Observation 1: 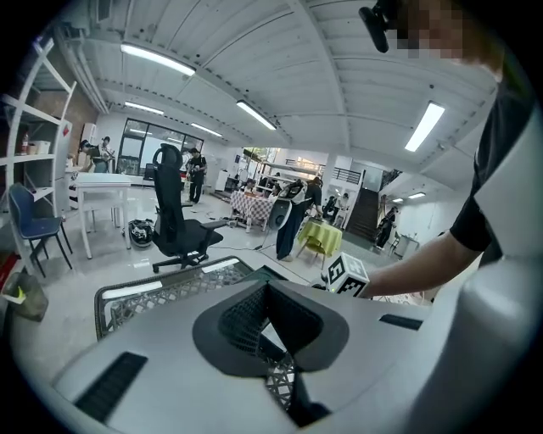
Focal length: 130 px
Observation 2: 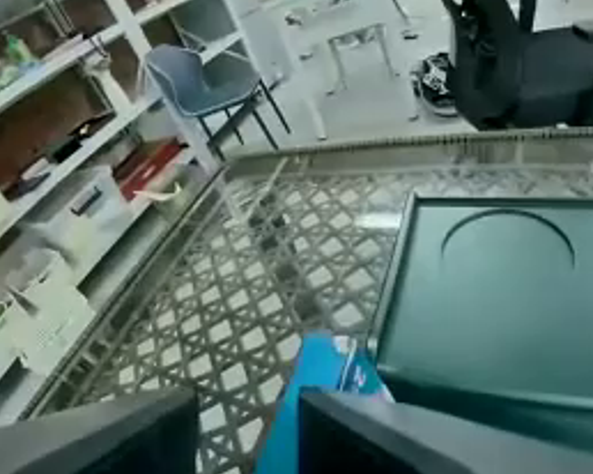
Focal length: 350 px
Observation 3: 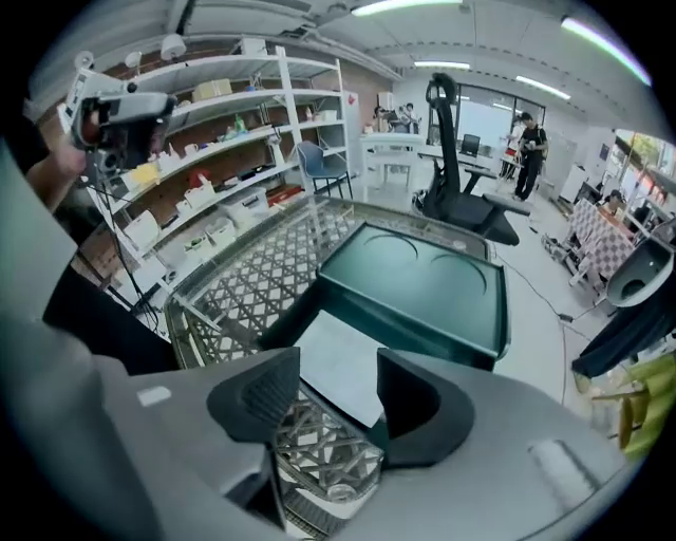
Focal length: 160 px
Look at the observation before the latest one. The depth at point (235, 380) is 30 centimetres.
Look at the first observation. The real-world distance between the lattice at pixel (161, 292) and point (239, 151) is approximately 604 centimetres.
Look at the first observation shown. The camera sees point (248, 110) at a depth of 215 centimetres.
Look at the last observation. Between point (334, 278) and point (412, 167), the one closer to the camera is point (334, 278).
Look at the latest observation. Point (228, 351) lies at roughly 23 centimetres from the camera.
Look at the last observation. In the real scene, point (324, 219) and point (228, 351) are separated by 42 centimetres, point to point.
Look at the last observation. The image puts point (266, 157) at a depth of 188 centimetres.
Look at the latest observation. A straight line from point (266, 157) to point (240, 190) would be 79 centimetres long.
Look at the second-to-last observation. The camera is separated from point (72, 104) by 188 centimetres.
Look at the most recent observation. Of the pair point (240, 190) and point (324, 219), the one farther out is point (240, 190).
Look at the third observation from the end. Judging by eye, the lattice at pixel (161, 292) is 32 centimetres from the camera.
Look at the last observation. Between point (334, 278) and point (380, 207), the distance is 34 centimetres.
